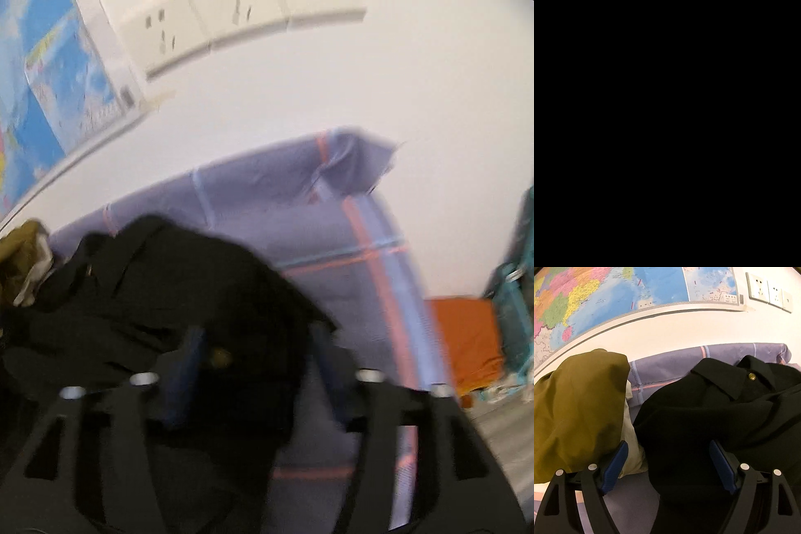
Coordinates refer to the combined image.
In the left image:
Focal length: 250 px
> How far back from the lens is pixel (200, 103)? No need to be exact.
Close to 20cm.
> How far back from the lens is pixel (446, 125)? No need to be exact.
Close to 19cm.
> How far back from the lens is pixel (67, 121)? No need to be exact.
Close to 22cm.
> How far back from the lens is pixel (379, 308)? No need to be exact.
Close to 16cm.
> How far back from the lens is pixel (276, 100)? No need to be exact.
Close to 20cm.
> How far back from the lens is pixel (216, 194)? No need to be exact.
Close to 26cm.
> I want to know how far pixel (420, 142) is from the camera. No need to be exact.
Somewhere near 22cm.
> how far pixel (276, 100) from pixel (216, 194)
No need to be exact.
Roughly 12cm in a straight line.
